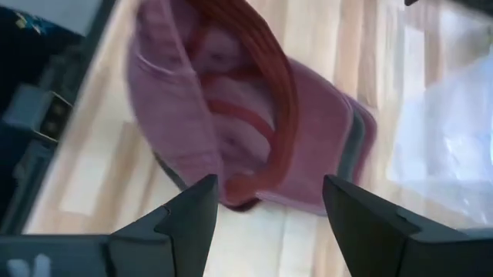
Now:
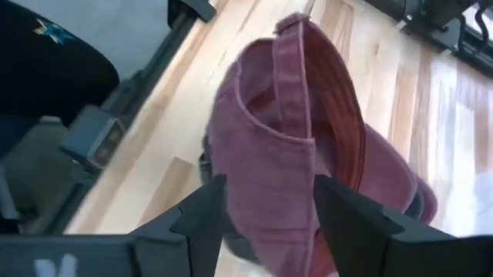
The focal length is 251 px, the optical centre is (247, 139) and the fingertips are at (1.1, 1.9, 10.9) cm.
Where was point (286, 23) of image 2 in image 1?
out of view
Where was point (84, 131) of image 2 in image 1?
[24, 108]
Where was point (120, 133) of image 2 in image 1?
[66, 107]
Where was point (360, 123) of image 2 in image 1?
[284, 59]
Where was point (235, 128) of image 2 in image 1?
[139, 75]
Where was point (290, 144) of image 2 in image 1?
[178, 79]
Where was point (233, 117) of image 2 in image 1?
[135, 66]
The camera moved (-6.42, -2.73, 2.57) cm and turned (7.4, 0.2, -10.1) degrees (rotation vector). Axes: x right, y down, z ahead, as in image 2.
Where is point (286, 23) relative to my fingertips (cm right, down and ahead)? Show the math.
Same point in image 1: out of view, so can't triangulate
Depth ≈ 14.7 cm
Right of the camera = (x - centre x) × depth / focal length = (286 - 247) × 14.7 / 251 = 2.3 cm
Down from the camera = (y - centre y) × depth / focal length = (23 - 139) × 14.7 / 251 = -6.8 cm
Offset = (right, down, depth) - fingertips = (2.3, -6.8, 14.7) - (1.1, 1.9, 10.9) = (1.2, -8.7, 3.8) cm
Between the fingers? no
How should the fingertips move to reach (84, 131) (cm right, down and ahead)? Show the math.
Same point in image 1: (24, 108)
Lens distortion: small
Without the rotation = (24, 108) rotated by (-7.4, -0.2, 10.1) degrees = (32, 102)
Shift in x = 32 - 84 = -52 px
Pixels from centre = 32 - 247 = -215 px
Depth = (focal length × move right - pixels from centre × move ahead) / shift = (251 × (-6.42) - (-215) × 2.57) / (-52) = (-1611.42 - (-552.55)) / (-52) = -1058.87 / (-52) = 20.4 cm
Right of the camera ≈ -13.4 cm
Down from the camera ≈ -0.7 cm
Offset = (right, down, depth) - fingertips = (-13.4, -0.7, 20.4) - (1.1, 1.9, 10.9) = (-14.5, -2.6, 9.5) cm
Between the fingers? no
